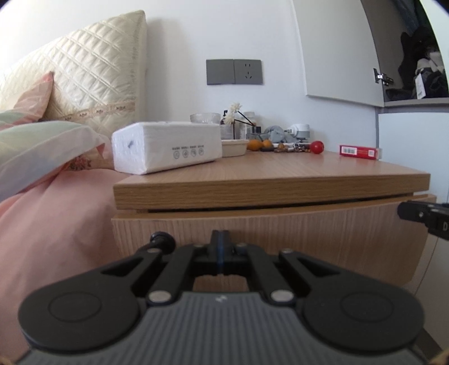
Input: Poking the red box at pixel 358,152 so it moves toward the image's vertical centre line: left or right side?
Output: right
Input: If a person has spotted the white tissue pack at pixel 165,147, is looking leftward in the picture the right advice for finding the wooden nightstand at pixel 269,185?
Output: no
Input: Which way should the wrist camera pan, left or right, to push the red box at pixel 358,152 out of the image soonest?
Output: left
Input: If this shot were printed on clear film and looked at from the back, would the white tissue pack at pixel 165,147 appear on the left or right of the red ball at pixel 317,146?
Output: right
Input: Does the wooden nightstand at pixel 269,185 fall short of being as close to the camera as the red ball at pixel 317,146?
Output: no
